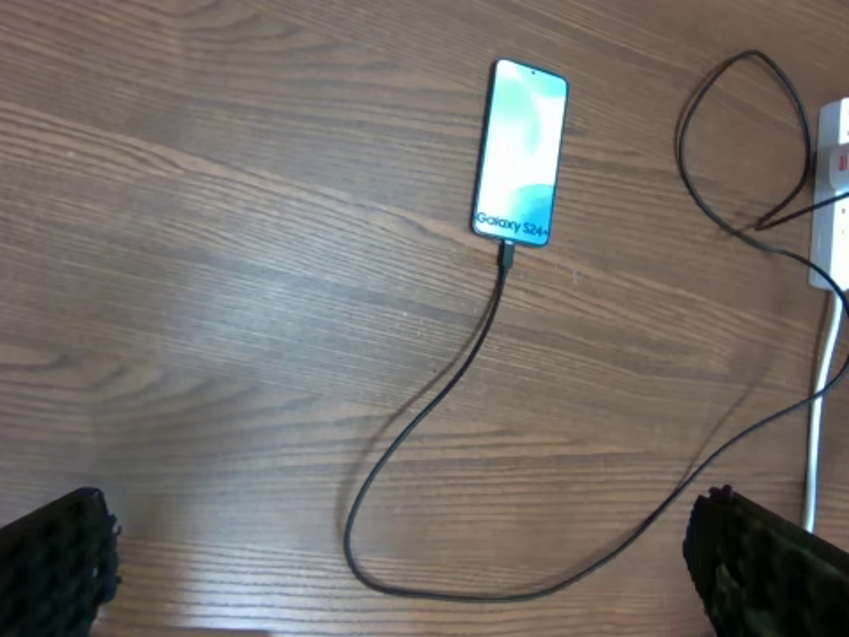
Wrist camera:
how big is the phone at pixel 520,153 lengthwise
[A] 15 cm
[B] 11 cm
[A] 15 cm
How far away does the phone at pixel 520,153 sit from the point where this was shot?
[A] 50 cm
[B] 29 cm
[A] 50 cm
